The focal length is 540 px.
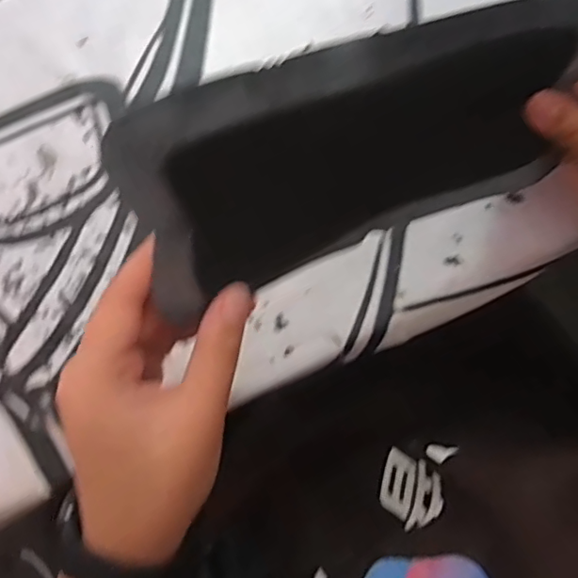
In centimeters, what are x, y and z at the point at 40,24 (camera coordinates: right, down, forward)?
(-17.5, -18.4, 34.6)

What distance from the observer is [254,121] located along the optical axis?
0.200 meters

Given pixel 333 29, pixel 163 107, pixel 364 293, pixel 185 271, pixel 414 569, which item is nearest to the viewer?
pixel 163 107

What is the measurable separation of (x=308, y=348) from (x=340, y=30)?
214 millimetres

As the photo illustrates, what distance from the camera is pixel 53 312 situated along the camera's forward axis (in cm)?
30.9

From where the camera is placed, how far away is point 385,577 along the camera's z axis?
0.900 feet

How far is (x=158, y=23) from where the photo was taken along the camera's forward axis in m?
0.347

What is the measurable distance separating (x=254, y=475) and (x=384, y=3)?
32.5 centimetres

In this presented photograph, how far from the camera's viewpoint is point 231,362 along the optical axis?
0.749 ft

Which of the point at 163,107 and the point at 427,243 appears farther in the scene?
the point at 427,243

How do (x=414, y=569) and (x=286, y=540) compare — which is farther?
(x=286, y=540)

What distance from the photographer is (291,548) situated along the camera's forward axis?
0.329 meters

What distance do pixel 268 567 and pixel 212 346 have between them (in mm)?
161

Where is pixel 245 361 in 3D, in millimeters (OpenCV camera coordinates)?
(-24, 37, 298)

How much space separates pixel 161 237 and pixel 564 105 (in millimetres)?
197

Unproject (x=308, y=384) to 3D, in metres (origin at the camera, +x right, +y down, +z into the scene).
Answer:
(0.011, 0.062, 0.388)

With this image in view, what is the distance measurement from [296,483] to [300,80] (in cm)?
25.2

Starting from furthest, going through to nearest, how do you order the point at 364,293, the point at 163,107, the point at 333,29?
the point at 333,29, the point at 364,293, the point at 163,107

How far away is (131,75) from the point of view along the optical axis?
33.8 cm

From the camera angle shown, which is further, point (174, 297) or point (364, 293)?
point (364, 293)

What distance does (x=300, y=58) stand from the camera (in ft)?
0.645

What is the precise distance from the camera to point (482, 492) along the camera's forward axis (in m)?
0.282

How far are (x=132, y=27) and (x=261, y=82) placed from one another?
20.8cm
